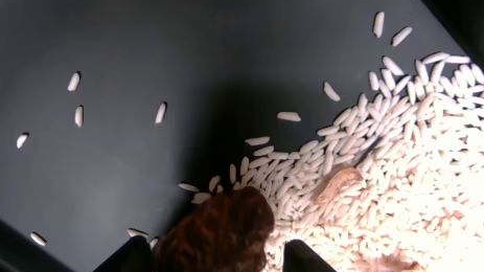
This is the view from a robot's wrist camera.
1. How far does the hand need to go straight ahead to be even with the black tray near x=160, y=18?
about 2.6 cm
2. the move, not forward, that aims the claw at the black tray?
left: 1.5 cm and up: 6.0 cm
